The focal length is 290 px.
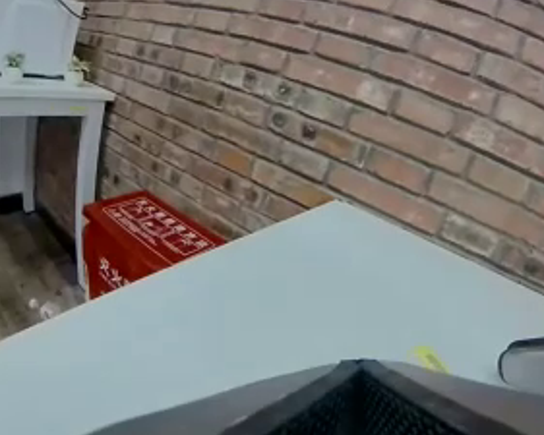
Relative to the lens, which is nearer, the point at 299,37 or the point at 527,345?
the point at 527,345

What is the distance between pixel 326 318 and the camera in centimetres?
24.5

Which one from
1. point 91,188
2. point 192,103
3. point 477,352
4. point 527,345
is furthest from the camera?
point 91,188

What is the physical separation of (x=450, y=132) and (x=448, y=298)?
29.2 centimetres

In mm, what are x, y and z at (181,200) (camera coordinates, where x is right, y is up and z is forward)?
(-245, 46, 800)

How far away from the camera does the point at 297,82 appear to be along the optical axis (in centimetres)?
56.4

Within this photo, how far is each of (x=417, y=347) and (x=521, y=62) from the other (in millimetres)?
485

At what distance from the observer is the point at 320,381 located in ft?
0.32

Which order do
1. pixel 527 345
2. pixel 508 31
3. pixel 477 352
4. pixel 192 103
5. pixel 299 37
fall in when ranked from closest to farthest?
pixel 527 345
pixel 477 352
pixel 508 31
pixel 299 37
pixel 192 103

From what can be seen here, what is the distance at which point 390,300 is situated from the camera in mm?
288

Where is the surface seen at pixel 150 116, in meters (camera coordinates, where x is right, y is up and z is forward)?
(-0.354, 0.279, 0.816)

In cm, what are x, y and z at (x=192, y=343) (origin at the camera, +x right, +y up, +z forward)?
(-5.5, -8.2, 19.1)

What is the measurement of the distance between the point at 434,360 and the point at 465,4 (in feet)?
1.84

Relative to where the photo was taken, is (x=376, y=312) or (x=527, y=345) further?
(x=376, y=312)

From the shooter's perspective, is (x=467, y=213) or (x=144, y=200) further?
(x=144, y=200)

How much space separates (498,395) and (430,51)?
1.757ft

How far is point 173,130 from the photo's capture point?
2.531 feet

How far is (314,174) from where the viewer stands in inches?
22.80

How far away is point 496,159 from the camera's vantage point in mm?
389

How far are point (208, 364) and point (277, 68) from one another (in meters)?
0.57

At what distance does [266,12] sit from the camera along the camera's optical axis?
571 millimetres

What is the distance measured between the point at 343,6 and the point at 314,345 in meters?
0.58

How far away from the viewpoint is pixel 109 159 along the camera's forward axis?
963 millimetres
